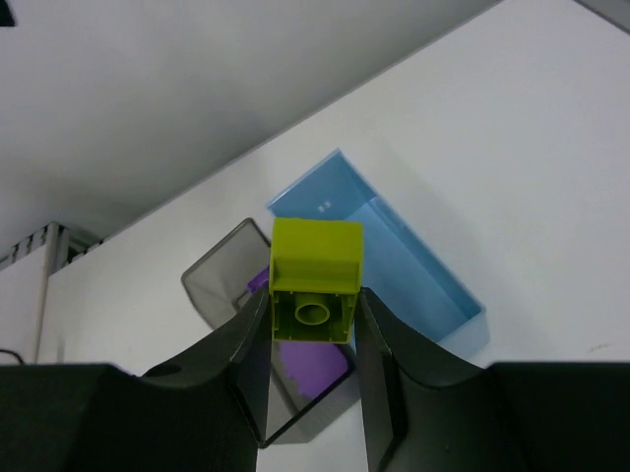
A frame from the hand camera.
Is the gap between the camera and point x=262, y=299 smaller than 20 cm?
yes

Depth ordering question: the dark grey tub at x=219, y=280 in front of the lime green lego at x=315, y=280 relative to the camera?
no

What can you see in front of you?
My black gripper is holding a lime green block above a white surface, with a blue tub and a grey tub containing purple pieces below it.

What's the depth of the blue tub at x=404, y=260 in this frame (cm)?
about 31.7 cm

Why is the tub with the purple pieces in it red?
It isn't red; it's grey.

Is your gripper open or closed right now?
Closed around a block.

